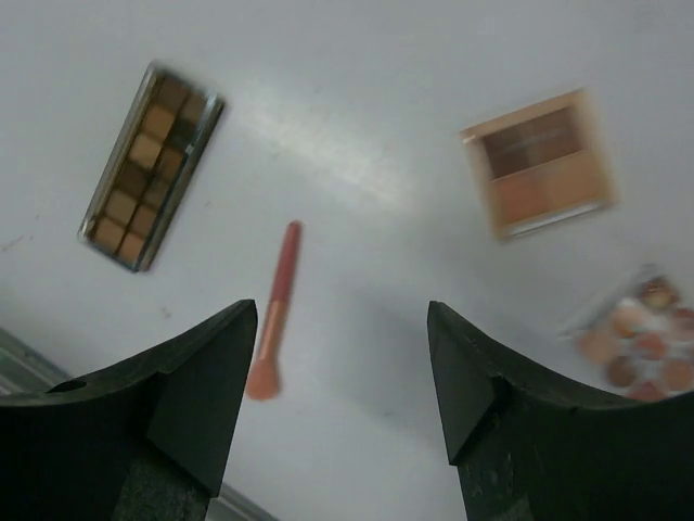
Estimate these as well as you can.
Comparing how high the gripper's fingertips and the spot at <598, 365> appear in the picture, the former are higher.
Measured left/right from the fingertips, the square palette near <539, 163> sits 111 mm right.
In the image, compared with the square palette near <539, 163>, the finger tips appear lower.
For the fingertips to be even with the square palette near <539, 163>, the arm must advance 118 mm.
